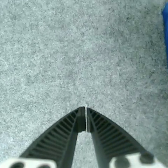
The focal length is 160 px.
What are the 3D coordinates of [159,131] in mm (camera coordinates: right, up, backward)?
(121, -75, -246)

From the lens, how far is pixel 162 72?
23.5 cm

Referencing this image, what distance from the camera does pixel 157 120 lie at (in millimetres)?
245

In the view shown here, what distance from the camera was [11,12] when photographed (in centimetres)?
25.7

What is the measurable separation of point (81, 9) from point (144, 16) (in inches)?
3.72

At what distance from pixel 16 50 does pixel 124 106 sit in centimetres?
19.4

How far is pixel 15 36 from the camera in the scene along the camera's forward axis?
0.261 meters

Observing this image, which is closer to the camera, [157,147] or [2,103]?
[157,147]

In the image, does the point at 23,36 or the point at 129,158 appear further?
the point at 23,36

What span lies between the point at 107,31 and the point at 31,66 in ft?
0.436

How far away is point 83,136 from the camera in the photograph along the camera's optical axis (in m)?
0.265

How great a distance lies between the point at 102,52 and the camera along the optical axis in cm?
24.4

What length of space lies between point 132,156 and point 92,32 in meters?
0.204

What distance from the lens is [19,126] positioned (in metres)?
0.278

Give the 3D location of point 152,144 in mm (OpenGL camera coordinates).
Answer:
(111, -97, -250)

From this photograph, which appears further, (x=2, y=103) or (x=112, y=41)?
(x=2, y=103)

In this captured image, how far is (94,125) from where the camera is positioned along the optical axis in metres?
0.108

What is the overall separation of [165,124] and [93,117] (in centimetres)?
17.6

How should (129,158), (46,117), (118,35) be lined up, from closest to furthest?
(129,158), (118,35), (46,117)

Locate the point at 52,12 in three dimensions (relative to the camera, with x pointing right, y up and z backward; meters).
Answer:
(-0.049, 0.109, -0.248)

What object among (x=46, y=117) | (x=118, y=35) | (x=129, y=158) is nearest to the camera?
(x=129, y=158)

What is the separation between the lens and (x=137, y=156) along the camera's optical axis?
0.074 metres

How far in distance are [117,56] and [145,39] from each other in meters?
0.048
